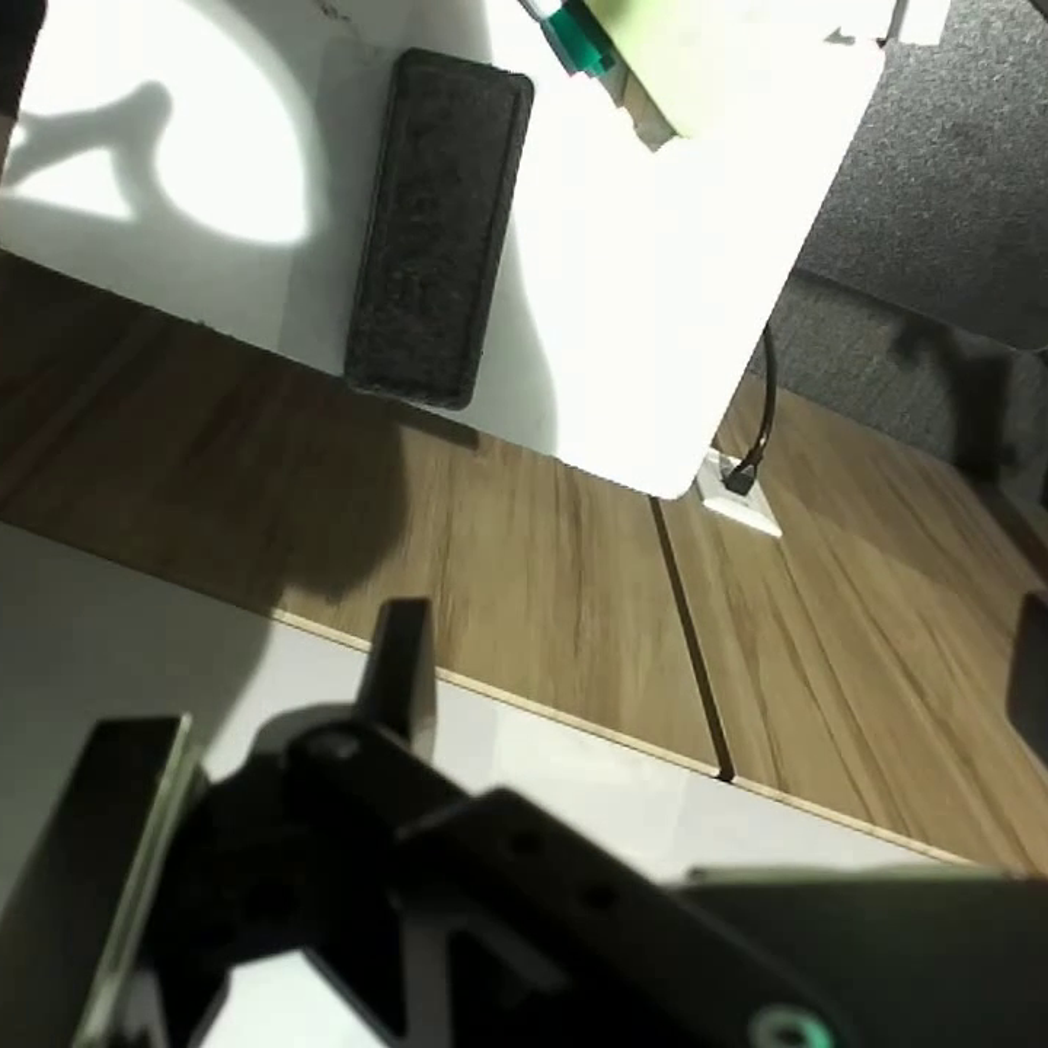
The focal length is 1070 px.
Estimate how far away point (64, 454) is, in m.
0.602
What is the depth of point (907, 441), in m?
1.369
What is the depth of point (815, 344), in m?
1.302
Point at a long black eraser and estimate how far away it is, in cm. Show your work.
Pixel: (457, 114)
Edge pixels: (400, 396), (468, 62)
Size in the image = √((468 − 400)² + (396 − 62)²) = 341 px
Real size ≈ 12.6 cm
Depth = focal length × real size ÷ size in the image = 1070 × 12.6 ÷ 341 = 39.5 cm
